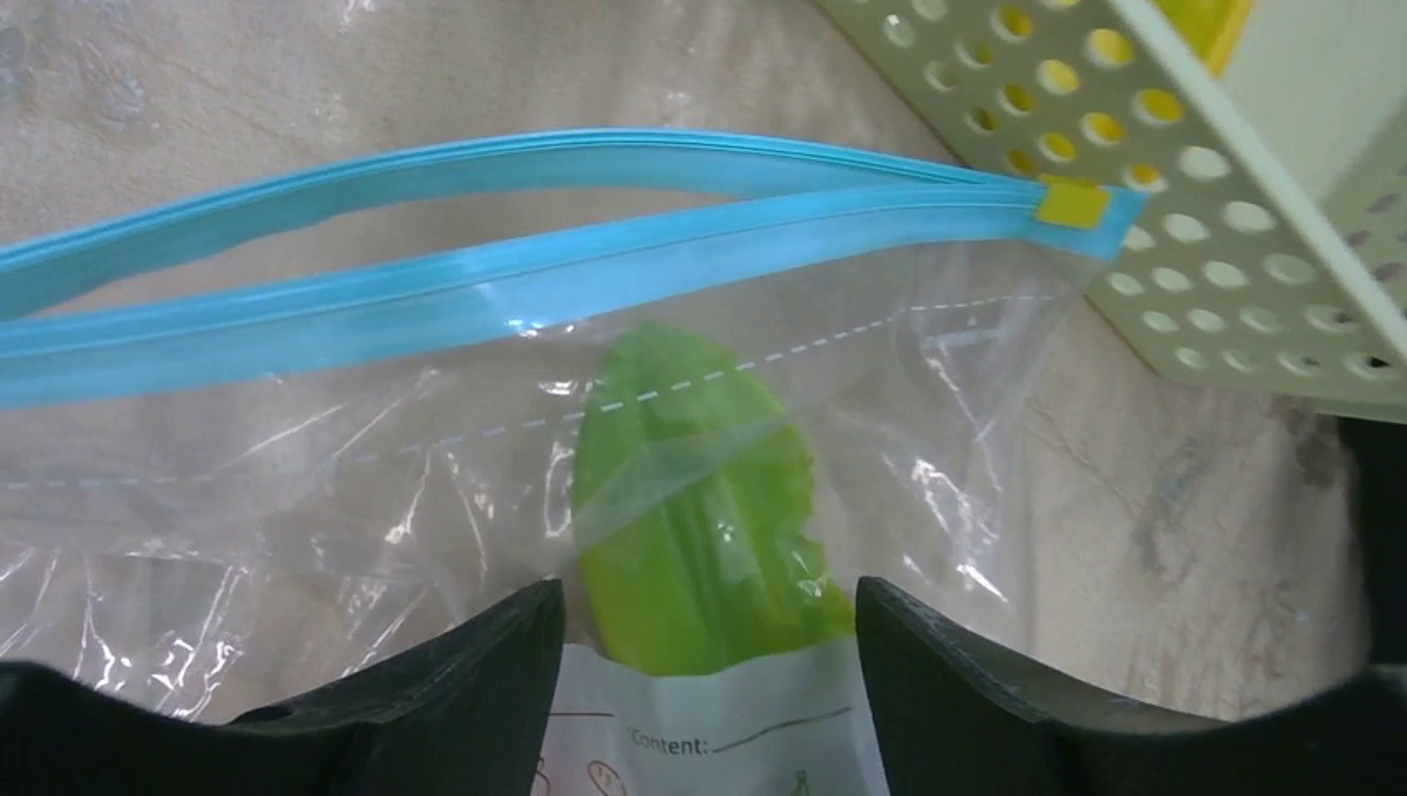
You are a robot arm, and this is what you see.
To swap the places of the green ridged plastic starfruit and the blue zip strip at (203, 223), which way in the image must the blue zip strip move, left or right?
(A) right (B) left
A
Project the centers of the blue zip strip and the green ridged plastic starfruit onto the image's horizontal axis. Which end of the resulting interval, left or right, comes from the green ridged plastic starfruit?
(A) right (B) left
A
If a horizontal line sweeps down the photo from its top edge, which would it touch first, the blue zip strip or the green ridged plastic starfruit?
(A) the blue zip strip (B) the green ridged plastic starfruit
A
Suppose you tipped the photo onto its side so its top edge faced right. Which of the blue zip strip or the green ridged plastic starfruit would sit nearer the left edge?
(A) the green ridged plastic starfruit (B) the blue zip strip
A
